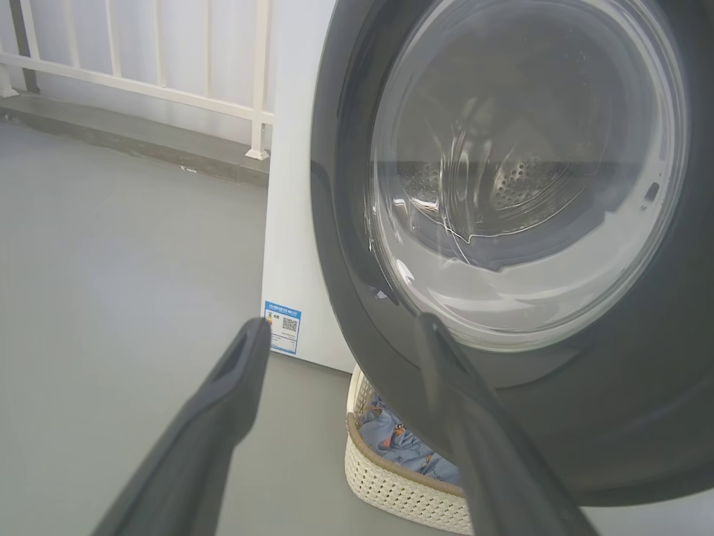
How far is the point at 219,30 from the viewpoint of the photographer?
1030 millimetres

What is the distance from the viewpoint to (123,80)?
114.2 cm

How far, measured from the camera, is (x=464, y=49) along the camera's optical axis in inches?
15.20

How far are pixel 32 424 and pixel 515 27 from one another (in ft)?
2.620

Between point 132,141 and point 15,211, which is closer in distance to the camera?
point 15,211

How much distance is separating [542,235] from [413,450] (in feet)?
1.139

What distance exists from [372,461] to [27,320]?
671 millimetres

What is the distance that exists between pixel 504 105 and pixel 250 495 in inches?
23.19

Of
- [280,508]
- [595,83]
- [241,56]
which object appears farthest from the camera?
[241,56]

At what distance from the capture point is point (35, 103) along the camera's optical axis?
1232 millimetres

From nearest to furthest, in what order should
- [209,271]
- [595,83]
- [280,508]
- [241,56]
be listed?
[595,83] → [280,508] → [209,271] → [241,56]

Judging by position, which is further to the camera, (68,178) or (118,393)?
(68,178)

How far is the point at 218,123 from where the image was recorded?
1216 mm

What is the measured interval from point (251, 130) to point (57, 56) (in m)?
0.671

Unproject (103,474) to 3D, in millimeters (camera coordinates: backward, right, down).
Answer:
(-474, -335, 274)

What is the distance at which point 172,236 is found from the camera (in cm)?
93.5

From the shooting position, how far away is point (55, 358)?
60.0 cm

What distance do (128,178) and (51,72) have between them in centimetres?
47.5

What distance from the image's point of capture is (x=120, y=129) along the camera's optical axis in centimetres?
121.5

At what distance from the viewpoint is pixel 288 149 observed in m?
0.459

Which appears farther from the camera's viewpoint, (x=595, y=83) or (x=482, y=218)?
(x=482, y=218)

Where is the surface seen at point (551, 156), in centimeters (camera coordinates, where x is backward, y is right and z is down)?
(-44.6, 23.8, -13.6)

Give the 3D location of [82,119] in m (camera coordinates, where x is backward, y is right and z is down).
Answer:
(-1.209, -0.945, -0.512)
